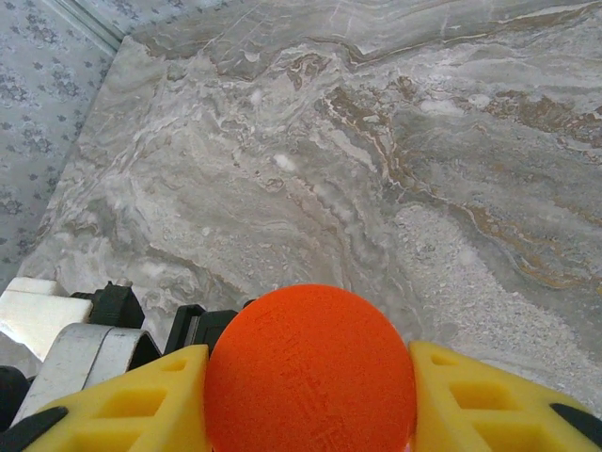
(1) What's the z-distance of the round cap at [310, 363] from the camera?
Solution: 0.078m.
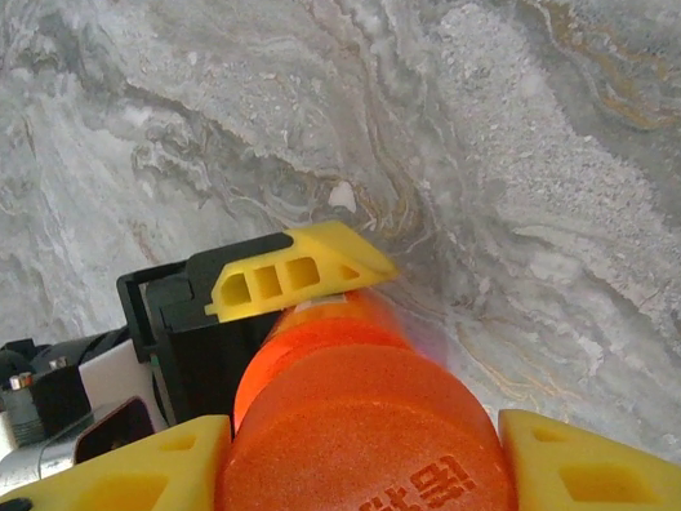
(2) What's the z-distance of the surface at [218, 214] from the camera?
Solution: 0.385m.
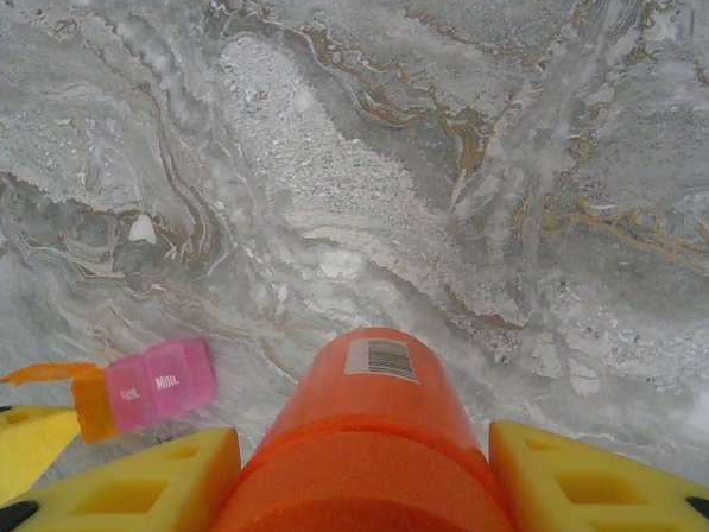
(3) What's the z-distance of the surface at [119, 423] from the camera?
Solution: 0.256m.
